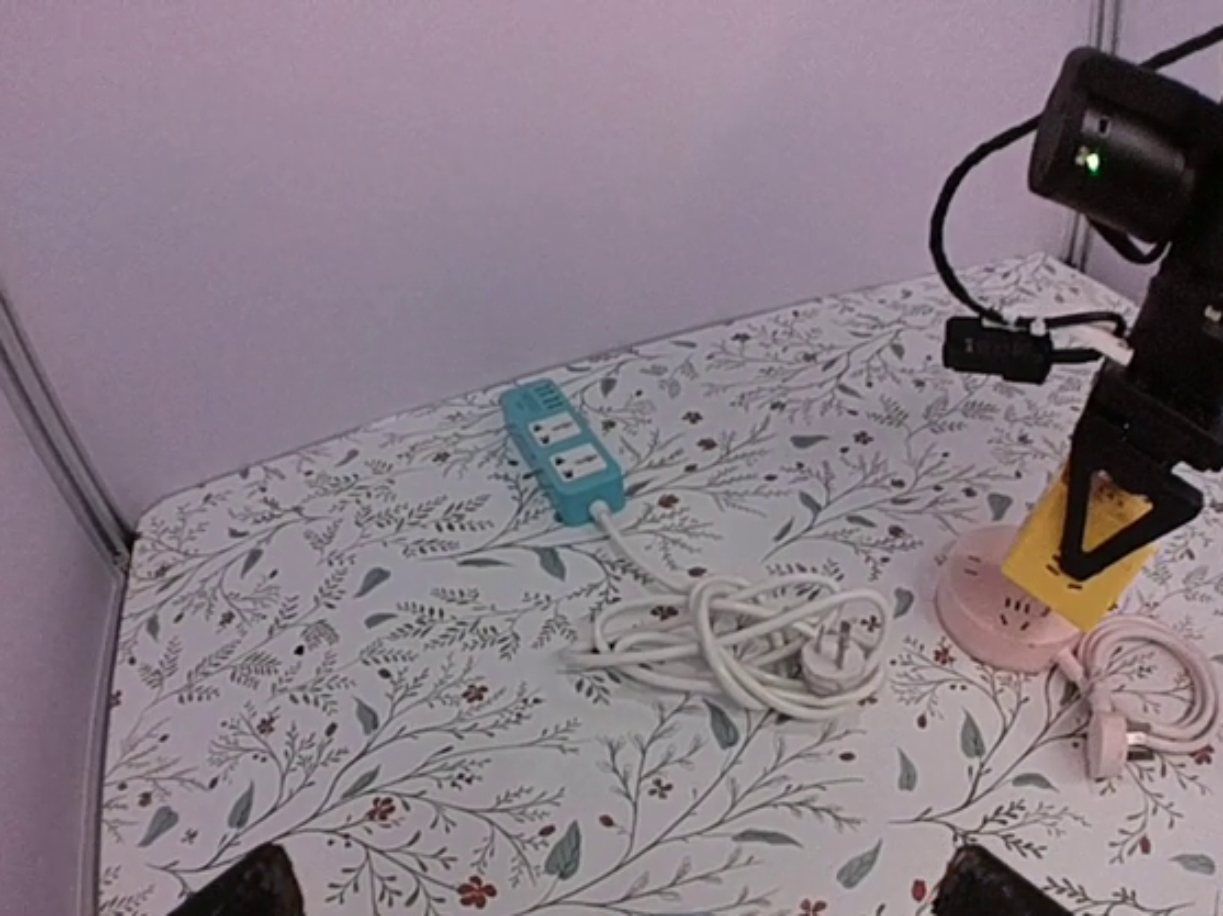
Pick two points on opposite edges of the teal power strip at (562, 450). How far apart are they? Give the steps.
Physical size ≈ 5.4 cm
Opposite edges: (532, 468), (593, 433)
Apparent size = √((593 - 532)² + (468 - 433)²) = 70 px
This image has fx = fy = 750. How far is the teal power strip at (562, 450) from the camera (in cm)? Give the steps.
Distance = focal length × physical size / apparent size = 750 × 5.4 / 70 = 57.9 cm
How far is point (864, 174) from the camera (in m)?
0.692
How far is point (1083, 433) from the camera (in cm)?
28.0
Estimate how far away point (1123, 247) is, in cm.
26.2
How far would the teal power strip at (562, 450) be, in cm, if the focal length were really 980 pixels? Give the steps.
Distance = focal length × physical size / apparent size = 980 × 5.4 / 70 = 75.6 cm
